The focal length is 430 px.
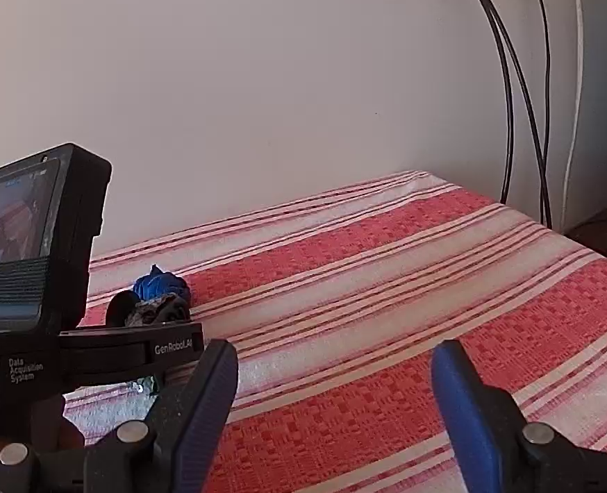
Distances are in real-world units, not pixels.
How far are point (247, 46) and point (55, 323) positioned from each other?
31.7 centimetres

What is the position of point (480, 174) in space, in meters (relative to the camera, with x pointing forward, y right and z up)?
(0.512, 0.228, 0.093)

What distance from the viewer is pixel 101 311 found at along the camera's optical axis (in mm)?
327

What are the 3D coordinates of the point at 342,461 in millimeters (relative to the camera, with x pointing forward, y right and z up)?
(172, 16, -96)

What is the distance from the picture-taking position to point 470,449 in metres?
0.078

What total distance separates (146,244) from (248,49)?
0.675ft

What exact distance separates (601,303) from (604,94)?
1.822 feet

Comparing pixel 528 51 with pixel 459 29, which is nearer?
pixel 459 29

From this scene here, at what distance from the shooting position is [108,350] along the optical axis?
0.142m

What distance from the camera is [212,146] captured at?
38.8 cm

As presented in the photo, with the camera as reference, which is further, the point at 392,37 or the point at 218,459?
the point at 392,37

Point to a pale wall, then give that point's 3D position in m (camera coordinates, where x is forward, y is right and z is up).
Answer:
[259, 2], at (0.347, -0.044, 0.225)

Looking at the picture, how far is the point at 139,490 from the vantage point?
0.208ft

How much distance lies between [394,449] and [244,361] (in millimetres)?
107

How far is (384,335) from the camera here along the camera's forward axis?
24.1 centimetres

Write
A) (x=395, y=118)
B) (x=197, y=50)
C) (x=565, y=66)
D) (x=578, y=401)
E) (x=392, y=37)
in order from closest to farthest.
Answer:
(x=578, y=401)
(x=197, y=50)
(x=392, y=37)
(x=395, y=118)
(x=565, y=66)

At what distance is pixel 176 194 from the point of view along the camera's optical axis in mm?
392

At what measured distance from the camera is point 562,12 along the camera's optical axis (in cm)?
45.8
